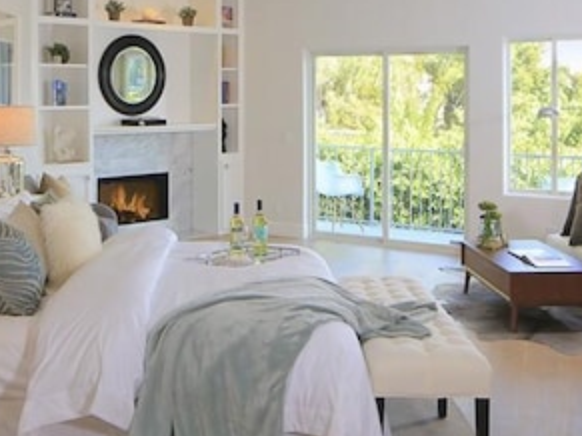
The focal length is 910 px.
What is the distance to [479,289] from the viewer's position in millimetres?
7081

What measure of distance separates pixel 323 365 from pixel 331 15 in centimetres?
655

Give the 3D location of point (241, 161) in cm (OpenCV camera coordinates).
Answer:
(-53, -60, 968)

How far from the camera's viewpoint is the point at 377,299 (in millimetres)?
4245

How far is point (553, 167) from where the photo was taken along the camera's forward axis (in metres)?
8.51

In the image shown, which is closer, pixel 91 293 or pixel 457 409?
pixel 91 293

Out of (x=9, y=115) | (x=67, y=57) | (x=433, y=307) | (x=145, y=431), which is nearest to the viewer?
(x=145, y=431)

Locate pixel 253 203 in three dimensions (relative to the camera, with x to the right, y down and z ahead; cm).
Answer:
(-41, -16, 980)

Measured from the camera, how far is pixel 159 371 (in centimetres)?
319

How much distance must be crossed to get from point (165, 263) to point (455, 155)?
204 inches

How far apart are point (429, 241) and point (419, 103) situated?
54.0 inches

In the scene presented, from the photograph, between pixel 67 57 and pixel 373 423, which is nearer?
pixel 373 423

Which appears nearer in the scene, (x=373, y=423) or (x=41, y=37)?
(x=373, y=423)

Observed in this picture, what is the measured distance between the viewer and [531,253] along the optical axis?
6.35 meters

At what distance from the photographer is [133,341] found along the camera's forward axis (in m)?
3.23

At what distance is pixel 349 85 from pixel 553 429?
5.91 meters

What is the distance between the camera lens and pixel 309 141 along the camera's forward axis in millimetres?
9558

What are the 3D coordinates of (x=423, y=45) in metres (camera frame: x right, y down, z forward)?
(1.26, -1.66, 8.90)

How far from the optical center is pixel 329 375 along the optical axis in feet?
10.3

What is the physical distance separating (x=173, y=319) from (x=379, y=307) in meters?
0.90

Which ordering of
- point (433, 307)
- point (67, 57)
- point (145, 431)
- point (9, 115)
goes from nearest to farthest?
point (145, 431), point (433, 307), point (9, 115), point (67, 57)

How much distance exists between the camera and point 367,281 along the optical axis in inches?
182

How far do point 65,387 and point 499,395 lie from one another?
7.43 ft
